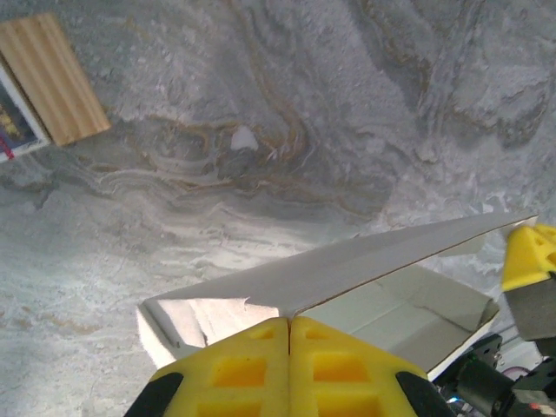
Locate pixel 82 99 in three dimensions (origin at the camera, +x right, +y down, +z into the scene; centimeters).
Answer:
(-10.7, -5.9, 18.1)

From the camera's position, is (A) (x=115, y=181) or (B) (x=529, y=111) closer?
(A) (x=115, y=181)

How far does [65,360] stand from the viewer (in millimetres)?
221

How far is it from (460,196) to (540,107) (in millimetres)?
188

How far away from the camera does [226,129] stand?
0.791 ft

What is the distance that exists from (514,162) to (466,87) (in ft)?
0.521

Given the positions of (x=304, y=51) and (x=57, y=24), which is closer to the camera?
(x=57, y=24)

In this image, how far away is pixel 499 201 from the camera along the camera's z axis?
457 mm

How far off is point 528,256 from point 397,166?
0.160m

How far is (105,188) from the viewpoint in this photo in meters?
0.210

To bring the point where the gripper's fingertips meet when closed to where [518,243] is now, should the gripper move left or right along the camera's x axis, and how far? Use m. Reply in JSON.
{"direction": "right", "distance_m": 0.145}

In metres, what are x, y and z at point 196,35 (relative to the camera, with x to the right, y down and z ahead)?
(-0.055, -0.111, 0.217)

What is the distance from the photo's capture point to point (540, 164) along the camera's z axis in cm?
49.2

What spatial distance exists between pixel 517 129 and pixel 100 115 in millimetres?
481

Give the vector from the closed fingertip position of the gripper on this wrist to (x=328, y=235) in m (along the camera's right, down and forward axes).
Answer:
(0.041, -0.010, 0.221)

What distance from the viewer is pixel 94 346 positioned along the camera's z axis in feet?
0.751

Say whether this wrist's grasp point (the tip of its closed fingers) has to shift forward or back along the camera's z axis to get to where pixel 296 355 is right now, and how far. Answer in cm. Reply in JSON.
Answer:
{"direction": "back", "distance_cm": 2.4}

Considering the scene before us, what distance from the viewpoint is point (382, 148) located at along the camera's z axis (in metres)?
0.323

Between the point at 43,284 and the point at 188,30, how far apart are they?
0.592 feet

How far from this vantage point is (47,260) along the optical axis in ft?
0.666

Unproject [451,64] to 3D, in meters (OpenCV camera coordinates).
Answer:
(0.173, -0.148, 0.345)

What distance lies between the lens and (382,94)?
0.307m

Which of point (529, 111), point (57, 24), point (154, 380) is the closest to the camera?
point (154, 380)

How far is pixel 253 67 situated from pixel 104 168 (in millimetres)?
121

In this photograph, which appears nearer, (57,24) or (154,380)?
(154,380)

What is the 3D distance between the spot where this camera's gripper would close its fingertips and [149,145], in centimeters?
16.9

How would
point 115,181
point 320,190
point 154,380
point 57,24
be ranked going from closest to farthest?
point 154,380 → point 57,24 → point 115,181 → point 320,190
